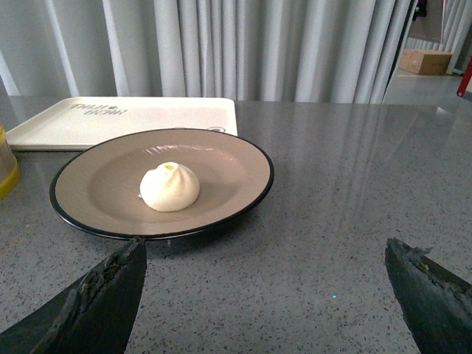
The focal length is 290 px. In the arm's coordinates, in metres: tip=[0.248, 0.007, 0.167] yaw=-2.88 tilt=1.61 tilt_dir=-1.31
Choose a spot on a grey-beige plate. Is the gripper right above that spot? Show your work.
Grey-beige plate: at (228, 166)
Going straight down, the gripper lands: below the picture
Gap right in the picture ≈ -0.018 m
Gap up in the picture ≈ 0.241 m
Picture right, in the arm's axes = (cos(yaw), sin(yaw)) = (cos(-2.88), sin(-2.88)) = (-0.966, -0.259)
Picture up, in the arm's axes = (-sin(yaw), cos(yaw)) = (0.259, -0.966)
Move = gap right × picture right + gap up × picture up = -0.018 × (-0.966, -0.259) + 0.241 × (0.259, -0.966) = (0.080, -0.228) m
Goal = tip + move = (0.248, 0.007) + (0.080, -0.228) = (0.328, -0.221) m
Distance to move = √(0.080² + (-0.228)²) = 0.242 m
Lined up (within 0.02 m)? 0.242 ≥ 0.02, so no
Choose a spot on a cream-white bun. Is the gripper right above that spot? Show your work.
Cream-white bun: at (170, 186)
Going straight down, the gripper lands: below the picture
Gap right in the picture ≈ -0.070 m
Gap up in the picture ≈ 0.161 m
Picture right, in the arm's axes = (cos(yaw), sin(yaw)) = (cos(-2.88), sin(-2.88)) = (-0.966, -0.259)
Picture up, in the arm's axes = (-sin(yaw), cos(yaw)) = (0.259, -0.966)
Move = gap right × picture right + gap up × picture up = -0.070 × (-0.966, -0.259) + 0.161 × (0.259, -0.966) = (0.109, -0.137) m
Goal = tip + move = (0.248, 0.007) + (0.109, -0.137) = (0.357, -0.130) m
Distance to move = √(0.109² + (-0.137)²) = 0.175 m
Lined up (within 0.02 m)? 0.175 ≥ 0.02, so no
